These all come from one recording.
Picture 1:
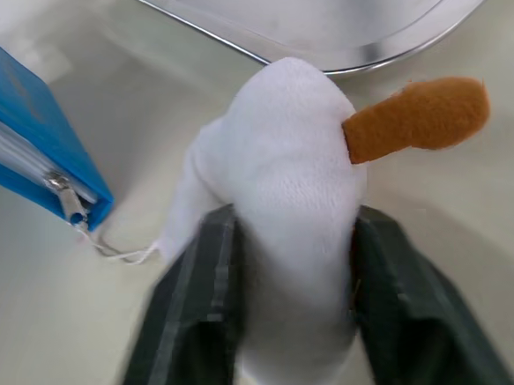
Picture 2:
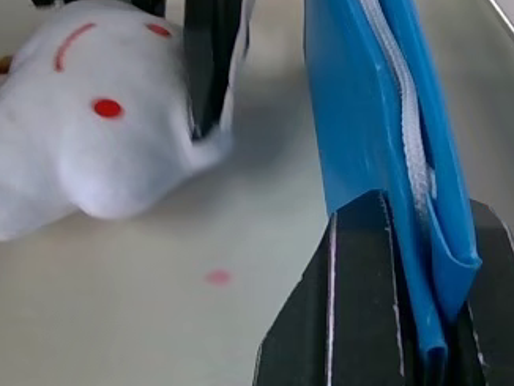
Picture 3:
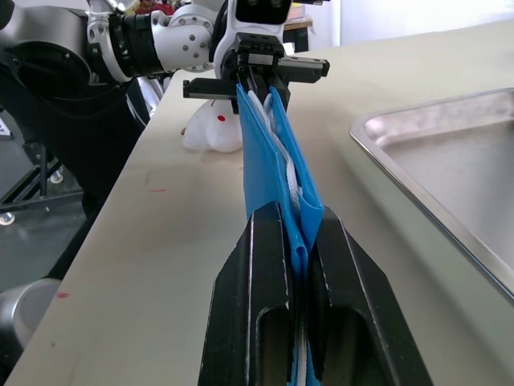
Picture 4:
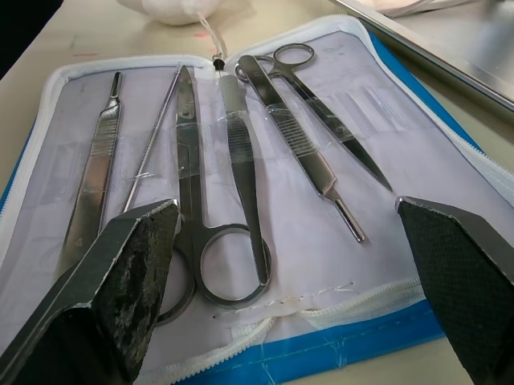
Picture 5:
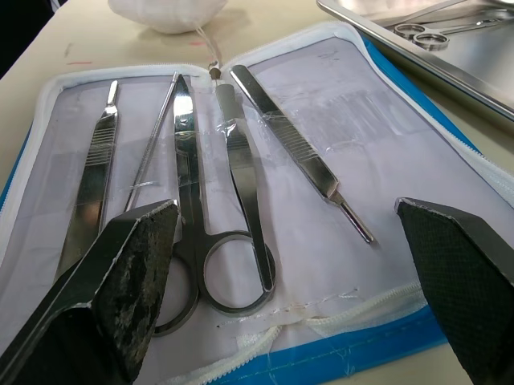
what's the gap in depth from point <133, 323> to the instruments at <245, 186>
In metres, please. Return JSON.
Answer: {"result_m": 0.045}
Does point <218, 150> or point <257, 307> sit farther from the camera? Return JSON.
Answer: {"result": "point <218, 150>"}
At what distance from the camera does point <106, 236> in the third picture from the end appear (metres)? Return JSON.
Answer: {"result_m": 0.238}
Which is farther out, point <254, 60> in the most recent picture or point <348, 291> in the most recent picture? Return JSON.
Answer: {"result": "point <254, 60> in the most recent picture"}
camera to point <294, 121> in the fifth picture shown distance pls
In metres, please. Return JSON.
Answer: {"result_m": 0.139}
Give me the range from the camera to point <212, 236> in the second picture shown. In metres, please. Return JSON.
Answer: {"result_m": 0.183}
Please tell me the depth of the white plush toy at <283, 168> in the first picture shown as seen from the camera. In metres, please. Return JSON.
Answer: {"result_m": 0.077}
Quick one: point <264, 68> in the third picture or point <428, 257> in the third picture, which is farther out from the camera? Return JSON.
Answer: {"result": "point <264, 68> in the third picture"}
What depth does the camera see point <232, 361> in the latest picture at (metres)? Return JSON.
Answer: {"result_m": 0.076}
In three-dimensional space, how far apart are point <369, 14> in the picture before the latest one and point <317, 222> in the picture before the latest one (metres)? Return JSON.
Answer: {"result_m": 0.168}
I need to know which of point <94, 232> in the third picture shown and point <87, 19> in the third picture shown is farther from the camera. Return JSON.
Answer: {"result": "point <87, 19> in the third picture shown"}
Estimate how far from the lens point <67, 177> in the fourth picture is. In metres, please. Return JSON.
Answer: {"result_m": 0.121}
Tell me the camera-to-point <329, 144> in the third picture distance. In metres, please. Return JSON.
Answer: {"result_m": 0.312}
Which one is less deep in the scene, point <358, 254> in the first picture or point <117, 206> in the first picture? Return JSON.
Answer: {"result": "point <358, 254> in the first picture"}
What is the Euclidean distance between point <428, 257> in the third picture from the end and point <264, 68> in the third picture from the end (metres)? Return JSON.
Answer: {"result_m": 0.174}
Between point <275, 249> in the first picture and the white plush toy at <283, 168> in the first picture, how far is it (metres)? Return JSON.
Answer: {"result_m": 0.018}
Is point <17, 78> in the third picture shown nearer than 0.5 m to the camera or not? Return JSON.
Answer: {"result": true}
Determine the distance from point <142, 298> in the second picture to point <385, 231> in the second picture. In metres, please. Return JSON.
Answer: {"result_m": 0.108}
